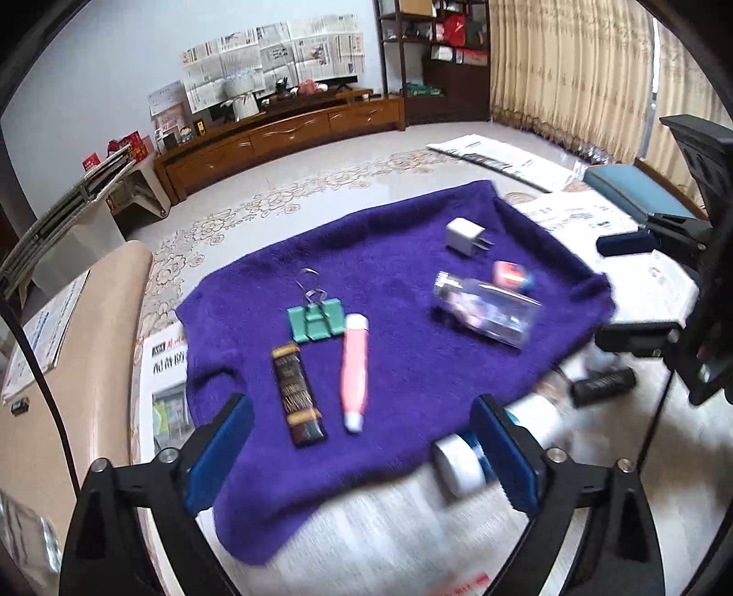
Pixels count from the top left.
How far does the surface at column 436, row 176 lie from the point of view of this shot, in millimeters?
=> 391
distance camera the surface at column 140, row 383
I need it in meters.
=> 0.215
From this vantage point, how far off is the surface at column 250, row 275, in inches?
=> 9.8
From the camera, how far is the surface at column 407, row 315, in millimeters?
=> 226
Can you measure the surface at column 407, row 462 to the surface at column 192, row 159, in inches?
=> 79.4
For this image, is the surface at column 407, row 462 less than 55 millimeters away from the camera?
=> No.
